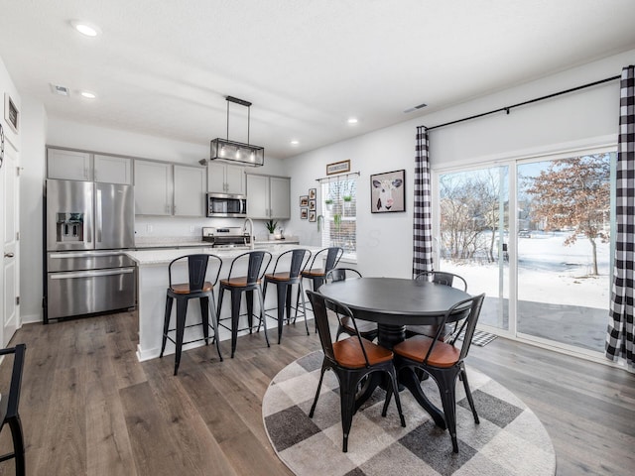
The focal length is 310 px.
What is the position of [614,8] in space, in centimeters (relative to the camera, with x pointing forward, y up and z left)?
(218, 162, -209)

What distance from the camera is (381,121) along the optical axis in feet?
14.7

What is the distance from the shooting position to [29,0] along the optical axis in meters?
2.12

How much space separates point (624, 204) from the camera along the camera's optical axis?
8.63ft

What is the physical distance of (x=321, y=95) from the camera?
3.64m

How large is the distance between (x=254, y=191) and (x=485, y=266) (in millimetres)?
4339

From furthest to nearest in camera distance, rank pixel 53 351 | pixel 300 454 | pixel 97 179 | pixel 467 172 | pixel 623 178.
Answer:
pixel 97 179, pixel 467 172, pixel 53 351, pixel 623 178, pixel 300 454

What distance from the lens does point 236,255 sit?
132 inches

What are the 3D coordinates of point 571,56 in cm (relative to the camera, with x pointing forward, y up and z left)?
(278, 163, -228)

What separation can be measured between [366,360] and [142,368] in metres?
2.12

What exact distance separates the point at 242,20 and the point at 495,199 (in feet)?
10.5

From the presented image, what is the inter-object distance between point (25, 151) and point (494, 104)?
5.69 metres

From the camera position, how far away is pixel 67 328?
3801 millimetres

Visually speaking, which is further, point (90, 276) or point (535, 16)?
point (90, 276)

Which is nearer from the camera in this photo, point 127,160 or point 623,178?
point 623,178

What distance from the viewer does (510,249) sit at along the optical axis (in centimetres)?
350

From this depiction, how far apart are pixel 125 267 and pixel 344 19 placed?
4.22 metres

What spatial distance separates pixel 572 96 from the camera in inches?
117

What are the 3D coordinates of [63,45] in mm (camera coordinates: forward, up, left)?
(2641, 1643, 2167)

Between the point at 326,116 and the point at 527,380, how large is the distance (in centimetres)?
369

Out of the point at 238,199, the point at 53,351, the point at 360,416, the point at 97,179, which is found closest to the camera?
the point at 360,416

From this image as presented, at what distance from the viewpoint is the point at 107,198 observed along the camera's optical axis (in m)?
4.35

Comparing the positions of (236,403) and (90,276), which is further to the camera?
(90,276)
